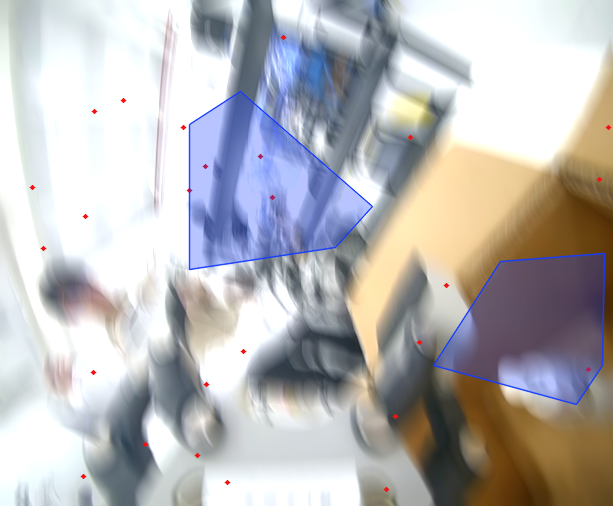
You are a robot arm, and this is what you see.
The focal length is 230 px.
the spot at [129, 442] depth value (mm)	62
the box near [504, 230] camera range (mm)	153
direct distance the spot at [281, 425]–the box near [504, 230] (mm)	176
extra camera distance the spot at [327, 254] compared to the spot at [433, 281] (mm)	324
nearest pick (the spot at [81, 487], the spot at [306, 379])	spot at [81, 487]
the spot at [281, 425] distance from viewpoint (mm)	60
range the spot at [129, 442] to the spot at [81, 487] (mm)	446
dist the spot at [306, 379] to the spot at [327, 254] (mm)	771
